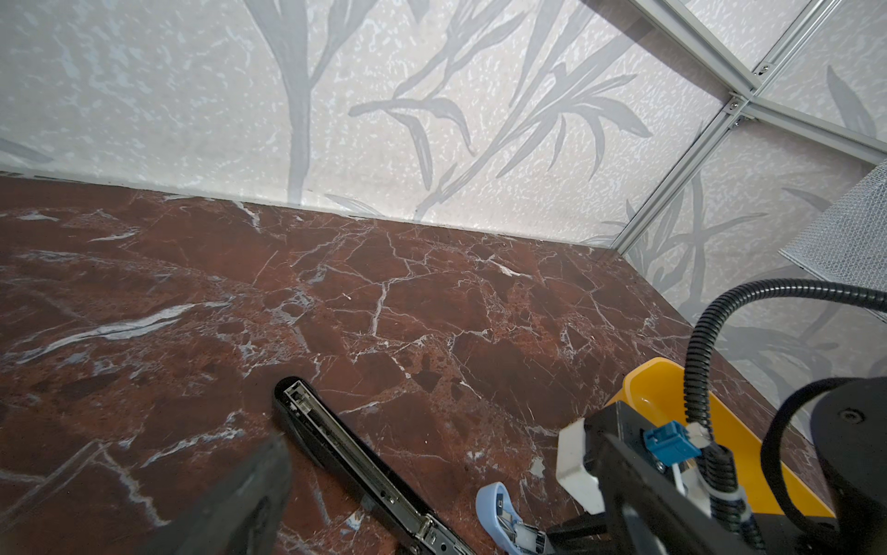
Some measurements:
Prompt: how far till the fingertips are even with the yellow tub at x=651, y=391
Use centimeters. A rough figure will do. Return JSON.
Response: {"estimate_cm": 24}

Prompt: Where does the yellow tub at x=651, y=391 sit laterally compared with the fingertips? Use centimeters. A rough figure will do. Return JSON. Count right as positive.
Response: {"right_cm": 28}

